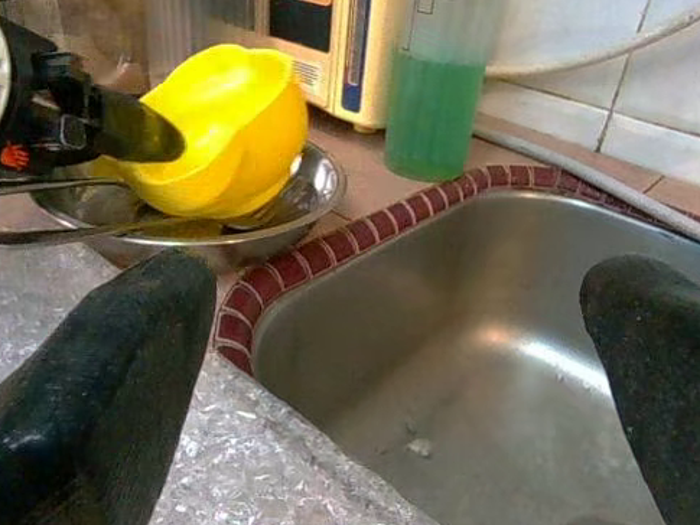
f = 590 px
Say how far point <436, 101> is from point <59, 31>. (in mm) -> 275
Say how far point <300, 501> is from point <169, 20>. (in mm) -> 387
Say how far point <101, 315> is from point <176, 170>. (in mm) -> 204
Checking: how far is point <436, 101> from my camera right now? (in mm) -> 374
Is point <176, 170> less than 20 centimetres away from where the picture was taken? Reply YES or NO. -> NO.
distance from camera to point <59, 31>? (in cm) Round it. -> 41
